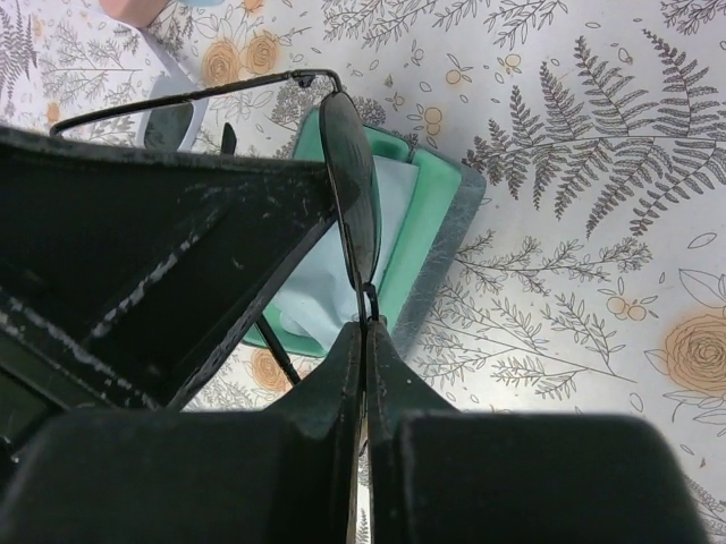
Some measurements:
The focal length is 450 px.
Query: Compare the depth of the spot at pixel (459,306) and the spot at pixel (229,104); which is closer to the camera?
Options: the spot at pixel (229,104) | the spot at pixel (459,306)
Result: the spot at pixel (459,306)
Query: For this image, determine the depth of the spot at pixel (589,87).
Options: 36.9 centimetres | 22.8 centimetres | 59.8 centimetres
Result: 22.8 centimetres
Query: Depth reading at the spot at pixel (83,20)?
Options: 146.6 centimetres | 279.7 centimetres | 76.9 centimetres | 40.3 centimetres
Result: 40.3 centimetres
